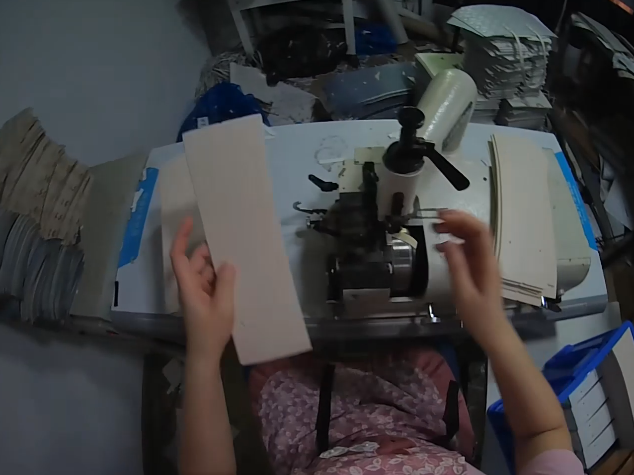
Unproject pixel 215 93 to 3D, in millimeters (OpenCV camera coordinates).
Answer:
(-595, -865, 1603)

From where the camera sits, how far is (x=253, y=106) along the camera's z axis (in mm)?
1698

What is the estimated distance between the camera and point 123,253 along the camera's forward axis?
2.085 ft

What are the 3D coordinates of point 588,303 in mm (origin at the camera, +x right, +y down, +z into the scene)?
(606, 129, 467)

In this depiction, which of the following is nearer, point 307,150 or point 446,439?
point 446,439

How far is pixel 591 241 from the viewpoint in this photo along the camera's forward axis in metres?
0.516

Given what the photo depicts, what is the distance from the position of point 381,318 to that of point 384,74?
1500 millimetres

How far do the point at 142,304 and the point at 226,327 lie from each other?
0.409m

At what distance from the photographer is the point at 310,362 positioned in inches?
29.04

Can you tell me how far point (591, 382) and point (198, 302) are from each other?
78.3 cm

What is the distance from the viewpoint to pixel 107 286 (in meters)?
0.599

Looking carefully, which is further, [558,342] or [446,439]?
[558,342]

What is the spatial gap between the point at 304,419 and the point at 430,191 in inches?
24.07

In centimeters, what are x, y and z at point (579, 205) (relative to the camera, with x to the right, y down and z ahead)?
(67.4, -10.0, 57.1)

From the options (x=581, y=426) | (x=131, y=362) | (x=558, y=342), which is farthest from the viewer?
(x=131, y=362)

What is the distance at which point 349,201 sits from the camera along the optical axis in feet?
1.567

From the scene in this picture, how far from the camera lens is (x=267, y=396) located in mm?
600

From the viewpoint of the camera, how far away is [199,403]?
0.956 ft

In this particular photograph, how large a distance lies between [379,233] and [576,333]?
2.476 feet

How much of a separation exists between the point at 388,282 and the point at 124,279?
1.914 feet

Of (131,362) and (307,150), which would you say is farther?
(131,362)

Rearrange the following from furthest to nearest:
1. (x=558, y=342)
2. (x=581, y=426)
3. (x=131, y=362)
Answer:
(x=131, y=362) > (x=558, y=342) > (x=581, y=426)

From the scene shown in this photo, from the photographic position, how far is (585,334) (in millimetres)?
624
